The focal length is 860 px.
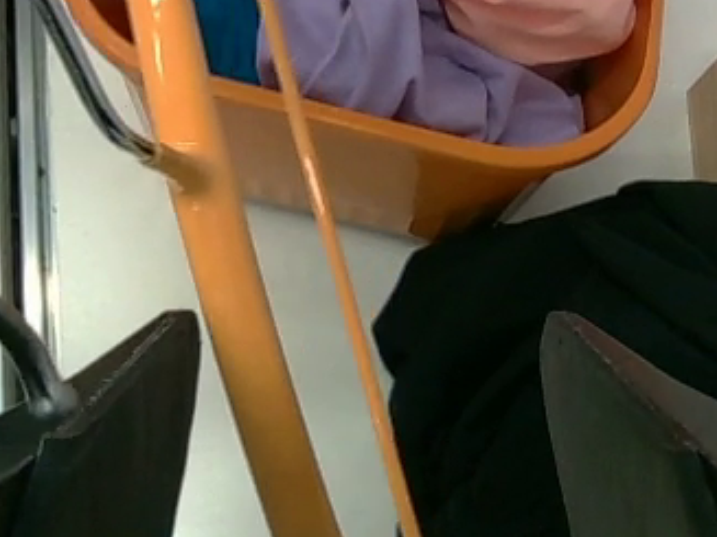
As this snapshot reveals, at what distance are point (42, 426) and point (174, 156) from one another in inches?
2.20

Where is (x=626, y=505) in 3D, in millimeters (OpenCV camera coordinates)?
(32, 28, 103)

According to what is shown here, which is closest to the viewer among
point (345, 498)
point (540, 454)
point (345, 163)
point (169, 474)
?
point (169, 474)

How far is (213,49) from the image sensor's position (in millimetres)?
477

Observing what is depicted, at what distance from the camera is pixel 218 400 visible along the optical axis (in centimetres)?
48.1

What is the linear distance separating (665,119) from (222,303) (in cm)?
49.8

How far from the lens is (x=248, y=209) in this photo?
0.518 m

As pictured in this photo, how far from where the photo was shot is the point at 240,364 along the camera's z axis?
14.0 centimetres

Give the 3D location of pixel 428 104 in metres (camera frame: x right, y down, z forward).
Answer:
(0.031, -0.074, 0.380)

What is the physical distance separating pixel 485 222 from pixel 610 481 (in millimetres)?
363

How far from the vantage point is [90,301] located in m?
0.490

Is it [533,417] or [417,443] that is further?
[417,443]

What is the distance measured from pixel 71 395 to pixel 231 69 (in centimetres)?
38.0

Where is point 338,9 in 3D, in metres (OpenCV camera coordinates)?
(-0.009, -0.113, 0.370)

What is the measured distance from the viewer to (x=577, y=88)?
44.3cm

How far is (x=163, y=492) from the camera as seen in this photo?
5.03 inches

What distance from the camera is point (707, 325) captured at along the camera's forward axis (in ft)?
1.077

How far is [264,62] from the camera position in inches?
14.48

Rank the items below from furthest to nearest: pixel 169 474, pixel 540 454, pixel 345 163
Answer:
pixel 345 163 > pixel 540 454 > pixel 169 474

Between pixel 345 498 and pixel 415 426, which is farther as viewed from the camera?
pixel 345 498

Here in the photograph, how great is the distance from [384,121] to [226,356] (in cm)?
23.1

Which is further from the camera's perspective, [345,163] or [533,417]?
[345,163]

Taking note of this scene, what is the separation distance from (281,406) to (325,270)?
0.369 m
